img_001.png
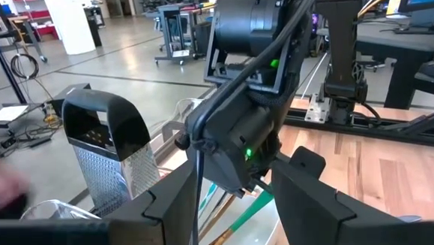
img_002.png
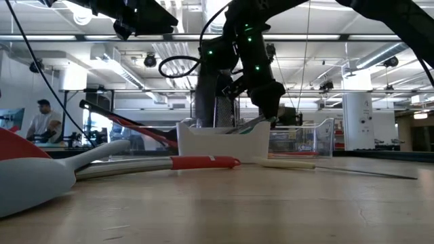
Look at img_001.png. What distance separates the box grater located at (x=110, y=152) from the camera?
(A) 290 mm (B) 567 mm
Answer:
A
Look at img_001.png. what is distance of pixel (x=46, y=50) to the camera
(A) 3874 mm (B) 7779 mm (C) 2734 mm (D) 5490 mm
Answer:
D
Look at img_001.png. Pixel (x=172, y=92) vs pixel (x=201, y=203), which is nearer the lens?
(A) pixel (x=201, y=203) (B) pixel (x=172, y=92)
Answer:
A
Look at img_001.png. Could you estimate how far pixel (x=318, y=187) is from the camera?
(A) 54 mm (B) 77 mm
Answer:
B
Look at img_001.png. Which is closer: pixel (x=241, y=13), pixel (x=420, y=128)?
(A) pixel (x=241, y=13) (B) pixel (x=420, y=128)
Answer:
A
